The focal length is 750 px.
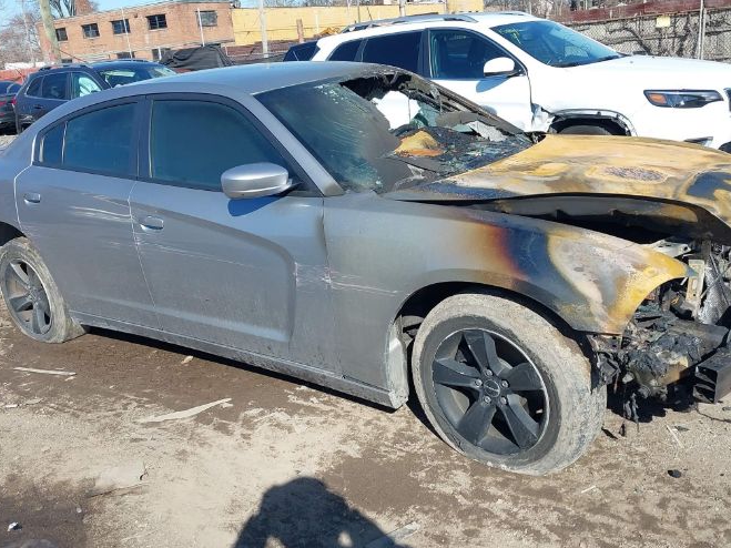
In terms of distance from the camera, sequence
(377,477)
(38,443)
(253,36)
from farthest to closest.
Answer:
(253,36) → (38,443) → (377,477)

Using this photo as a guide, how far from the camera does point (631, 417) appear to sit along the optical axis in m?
3.20

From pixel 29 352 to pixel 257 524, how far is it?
291 centimetres

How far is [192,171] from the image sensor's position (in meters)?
3.95

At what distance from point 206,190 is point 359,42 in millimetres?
5344

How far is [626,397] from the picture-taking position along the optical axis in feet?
10.4

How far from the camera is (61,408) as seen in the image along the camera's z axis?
14.4 feet

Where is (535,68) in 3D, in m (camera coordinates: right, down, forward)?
(1.71, -2.07, 7.54)

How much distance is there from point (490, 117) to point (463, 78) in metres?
3.51

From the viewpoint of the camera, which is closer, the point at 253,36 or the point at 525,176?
the point at 525,176

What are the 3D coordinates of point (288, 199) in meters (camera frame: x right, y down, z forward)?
(-0.36, -0.35, 3.55)

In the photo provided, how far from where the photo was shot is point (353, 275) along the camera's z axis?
336 centimetres

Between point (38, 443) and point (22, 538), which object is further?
point (38, 443)

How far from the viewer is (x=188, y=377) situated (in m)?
4.63

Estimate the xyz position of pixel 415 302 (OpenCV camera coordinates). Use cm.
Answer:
(23, 13, 347)

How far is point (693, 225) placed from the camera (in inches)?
121

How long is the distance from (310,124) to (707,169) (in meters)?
1.93

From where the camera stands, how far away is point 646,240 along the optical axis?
10.5 ft

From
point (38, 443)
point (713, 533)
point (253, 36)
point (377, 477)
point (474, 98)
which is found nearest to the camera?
point (713, 533)

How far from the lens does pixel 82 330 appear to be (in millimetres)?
5278

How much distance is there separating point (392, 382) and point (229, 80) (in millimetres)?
1868

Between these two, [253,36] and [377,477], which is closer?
[377,477]

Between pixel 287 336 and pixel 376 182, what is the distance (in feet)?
2.87
